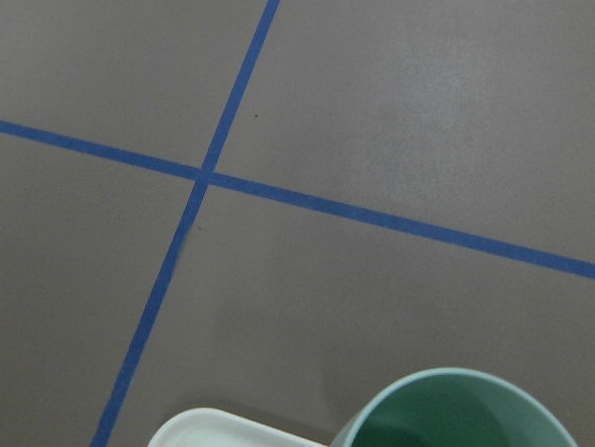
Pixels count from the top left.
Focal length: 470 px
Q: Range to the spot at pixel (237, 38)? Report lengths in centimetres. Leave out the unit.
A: 36.6
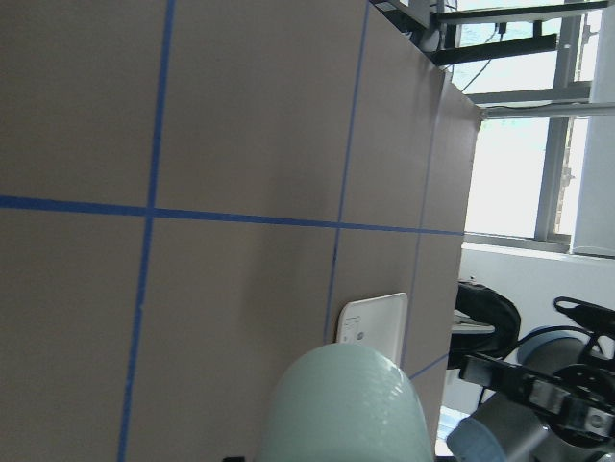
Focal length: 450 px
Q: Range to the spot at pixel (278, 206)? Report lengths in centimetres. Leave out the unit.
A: 68.5
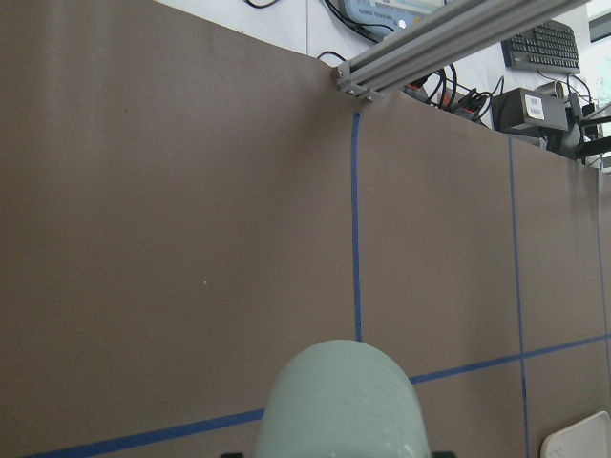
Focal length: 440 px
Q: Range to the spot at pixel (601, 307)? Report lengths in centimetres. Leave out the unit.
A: 100.6
